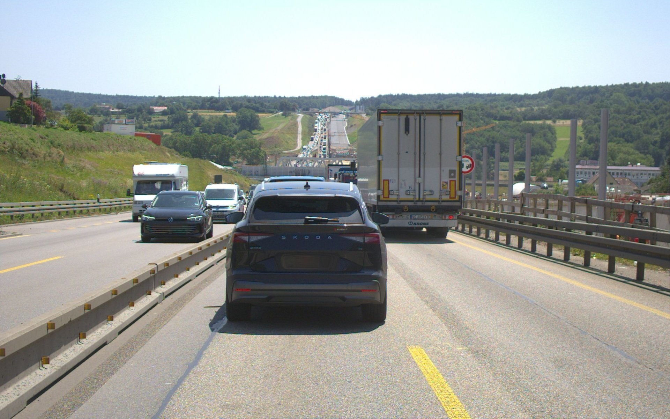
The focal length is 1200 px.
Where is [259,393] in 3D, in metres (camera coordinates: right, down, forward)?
(-0.54, 1.40, 8.92)

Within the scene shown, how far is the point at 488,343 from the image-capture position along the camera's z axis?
1193 centimetres

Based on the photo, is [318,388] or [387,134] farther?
[387,134]

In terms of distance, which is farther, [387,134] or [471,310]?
[387,134]

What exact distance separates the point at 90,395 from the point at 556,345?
5130 mm

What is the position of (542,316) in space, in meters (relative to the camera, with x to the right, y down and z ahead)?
(2.60, 1.36, 14.81)

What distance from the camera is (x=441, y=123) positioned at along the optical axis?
36.1 metres

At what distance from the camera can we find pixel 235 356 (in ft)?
35.6

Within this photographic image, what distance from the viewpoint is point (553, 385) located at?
372 inches

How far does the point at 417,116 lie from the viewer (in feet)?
118

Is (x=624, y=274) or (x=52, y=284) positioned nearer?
(x=52, y=284)

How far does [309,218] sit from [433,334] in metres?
1.82

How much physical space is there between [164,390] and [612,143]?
3470 centimetres

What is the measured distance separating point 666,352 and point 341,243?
343 cm

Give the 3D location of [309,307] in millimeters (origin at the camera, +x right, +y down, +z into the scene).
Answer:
(-243, 1070, 12601)

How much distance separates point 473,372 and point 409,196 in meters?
25.9

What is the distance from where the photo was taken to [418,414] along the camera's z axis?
8.19m

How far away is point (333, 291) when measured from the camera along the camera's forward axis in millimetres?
12361

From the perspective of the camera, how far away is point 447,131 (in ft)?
118

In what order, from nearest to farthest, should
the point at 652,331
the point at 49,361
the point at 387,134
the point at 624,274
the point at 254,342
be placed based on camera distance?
the point at 49,361 < the point at 254,342 < the point at 652,331 < the point at 624,274 < the point at 387,134

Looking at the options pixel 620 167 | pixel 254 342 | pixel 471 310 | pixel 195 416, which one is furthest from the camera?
pixel 620 167

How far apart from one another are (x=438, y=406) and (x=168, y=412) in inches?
74.6

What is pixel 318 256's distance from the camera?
12.5 meters
